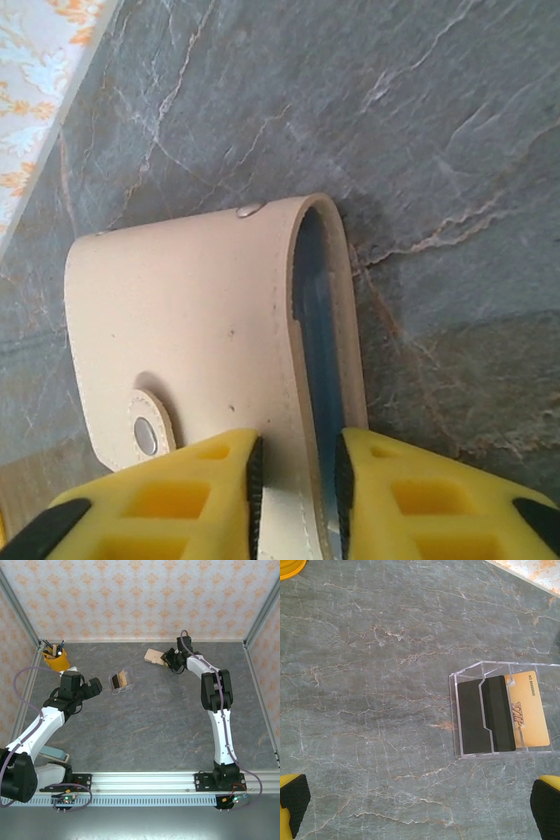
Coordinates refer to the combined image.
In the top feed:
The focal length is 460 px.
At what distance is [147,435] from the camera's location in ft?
0.392

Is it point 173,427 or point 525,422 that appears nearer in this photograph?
point 525,422

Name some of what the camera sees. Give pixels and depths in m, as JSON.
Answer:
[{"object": "table", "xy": [505, 140], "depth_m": 0.064}, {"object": "card holder", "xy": [190, 315], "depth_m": 0.102}]

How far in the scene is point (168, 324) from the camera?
10.8 cm

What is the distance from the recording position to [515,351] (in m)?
0.068

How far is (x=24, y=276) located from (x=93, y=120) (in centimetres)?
13.7

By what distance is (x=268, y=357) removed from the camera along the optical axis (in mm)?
85

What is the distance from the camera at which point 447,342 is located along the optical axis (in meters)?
0.076

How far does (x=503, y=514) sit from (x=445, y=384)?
2.3cm

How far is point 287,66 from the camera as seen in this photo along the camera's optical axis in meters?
0.093

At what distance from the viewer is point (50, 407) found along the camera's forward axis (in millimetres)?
267

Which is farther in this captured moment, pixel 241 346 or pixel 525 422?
pixel 241 346

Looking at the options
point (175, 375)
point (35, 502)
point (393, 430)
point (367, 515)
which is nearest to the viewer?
point (367, 515)

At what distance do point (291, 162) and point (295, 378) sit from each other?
0.045 metres

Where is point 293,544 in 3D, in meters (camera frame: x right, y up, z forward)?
(0.003, -0.053, 0.092)

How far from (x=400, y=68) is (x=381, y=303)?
41 mm

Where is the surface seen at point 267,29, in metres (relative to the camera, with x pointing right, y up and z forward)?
(-0.003, 0.053, 0.096)

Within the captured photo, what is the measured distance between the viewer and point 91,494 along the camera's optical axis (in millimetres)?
65
